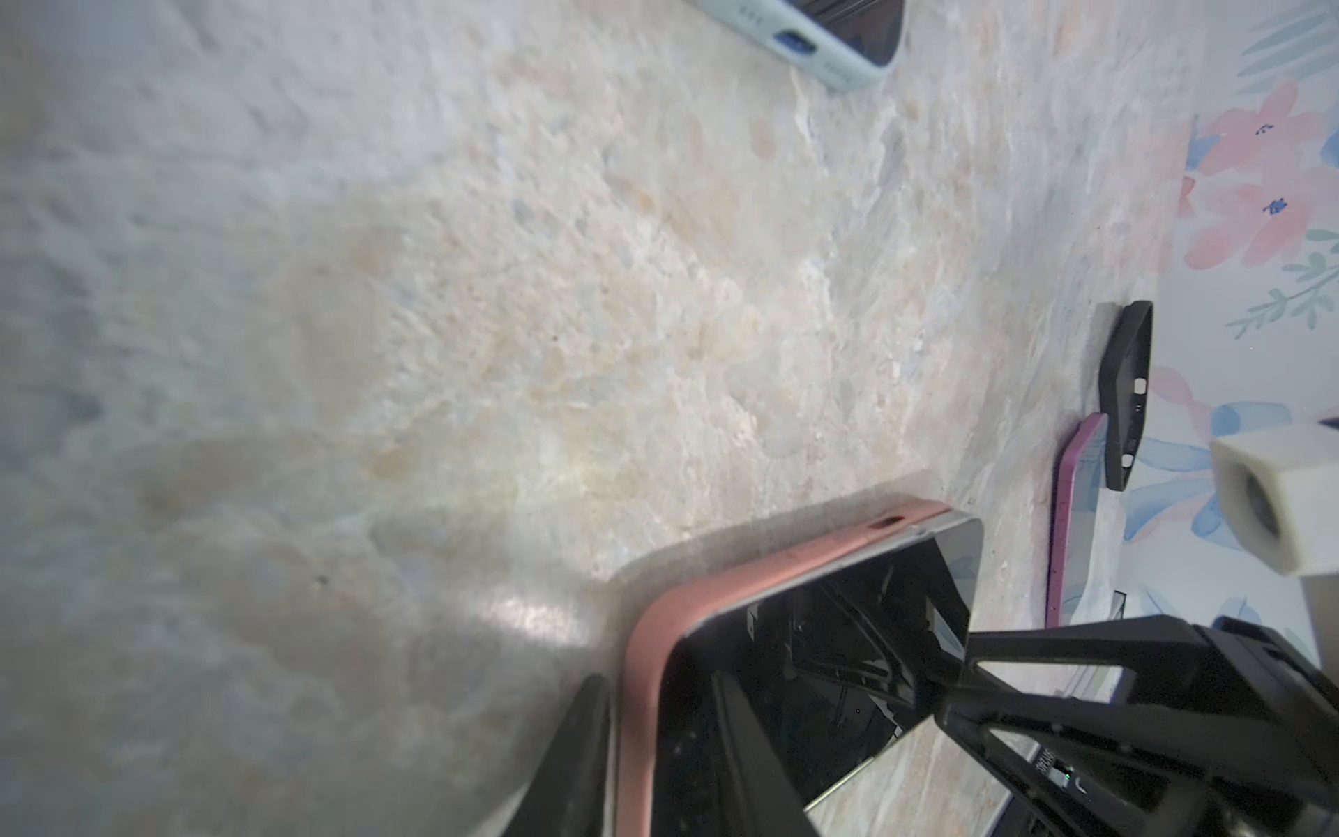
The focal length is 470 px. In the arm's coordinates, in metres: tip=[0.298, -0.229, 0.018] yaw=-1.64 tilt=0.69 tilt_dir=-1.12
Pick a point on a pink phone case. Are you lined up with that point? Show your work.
Pink phone case: at (699, 600)
Going straight down, the gripper lands at: (653, 700)
Error right in the picture ≈ 0.013 m
Error up in the picture ≈ 0.015 m
Picture right, in the arm's axes = (cos(yaw), sin(yaw)) = (cos(-1.64), sin(-1.64)) = (-0.069, -0.998)
Picture up, in the arm's axes = (-sin(yaw), cos(yaw)) = (0.998, -0.069)
Move = error right × picture right + error up × picture up = 0.013 × (-0.069, -0.998) + 0.015 × (0.998, -0.069) = (0.014, -0.014) m
New position = tip + move = (0.298, -0.229) + (0.014, -0.014) = (0.312, -0.243) m
Length of the move = √(0.014² + (-0.014)²) = 0.01980 m
Lined up (within 0.02 m)? 0.01980 < 0.02, so yes
